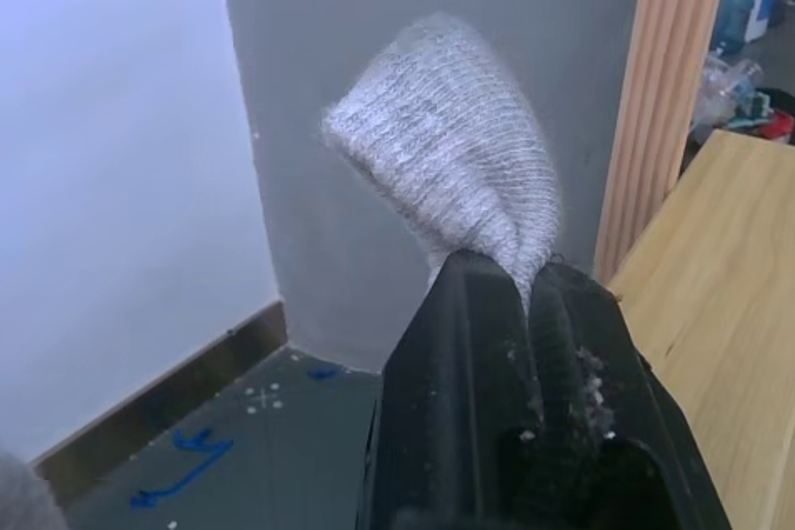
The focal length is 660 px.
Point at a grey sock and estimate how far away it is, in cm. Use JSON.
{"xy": [437, 124], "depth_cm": 9.8}
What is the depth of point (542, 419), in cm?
6.5
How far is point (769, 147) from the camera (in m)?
0.45
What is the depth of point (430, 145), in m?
0.10
